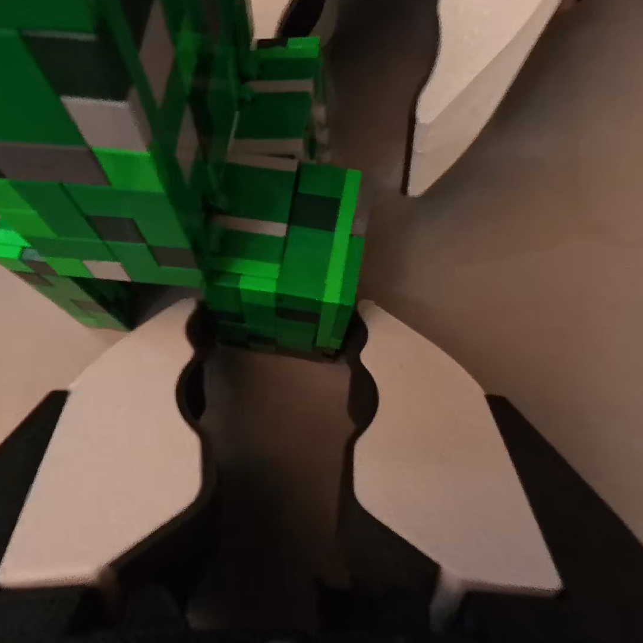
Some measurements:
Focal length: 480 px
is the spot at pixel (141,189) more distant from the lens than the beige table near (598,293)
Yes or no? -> No.
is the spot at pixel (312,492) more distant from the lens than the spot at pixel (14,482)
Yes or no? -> Yes.
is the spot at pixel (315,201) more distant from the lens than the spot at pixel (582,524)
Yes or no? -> Yes.
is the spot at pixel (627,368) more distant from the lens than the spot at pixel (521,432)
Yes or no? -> Yes.
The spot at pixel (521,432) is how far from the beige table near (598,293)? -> 8.7 centimeters.
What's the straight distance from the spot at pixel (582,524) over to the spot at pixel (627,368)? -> 9.2 centimeters.
